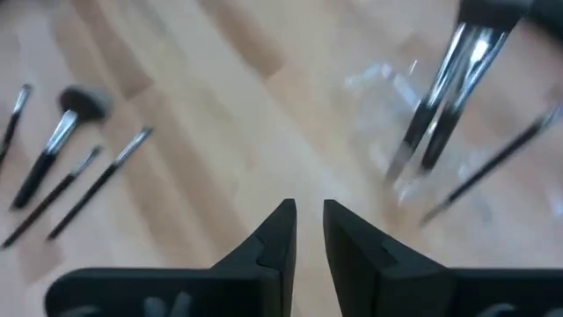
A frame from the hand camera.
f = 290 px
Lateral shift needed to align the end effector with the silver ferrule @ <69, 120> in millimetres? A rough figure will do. left: 255
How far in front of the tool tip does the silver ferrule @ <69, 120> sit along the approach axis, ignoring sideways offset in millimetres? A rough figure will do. 223
